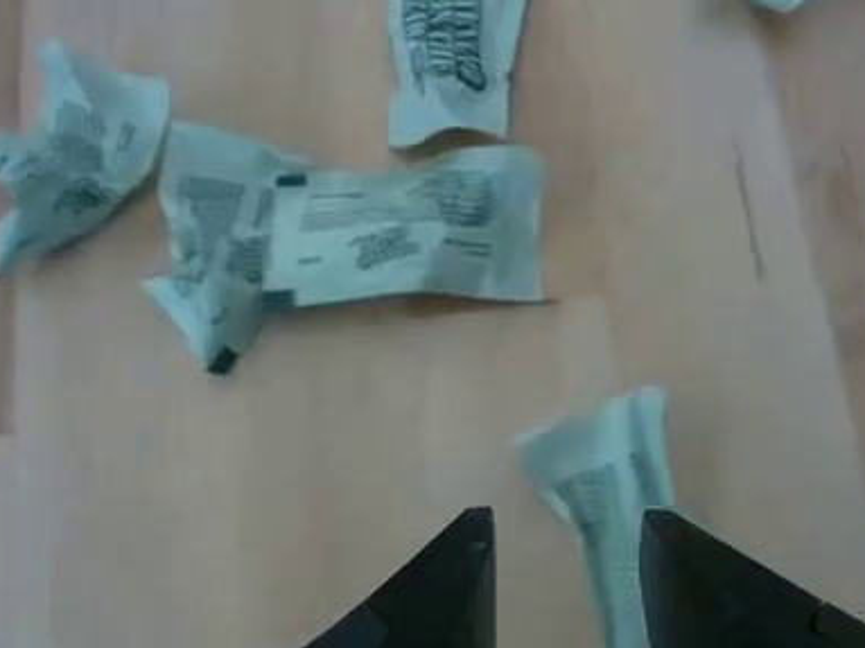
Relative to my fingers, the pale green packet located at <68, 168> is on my left.
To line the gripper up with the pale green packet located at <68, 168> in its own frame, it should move 11 centimeters left and 5 centimeters up.
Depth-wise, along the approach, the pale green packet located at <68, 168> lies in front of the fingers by 7 centimeters.
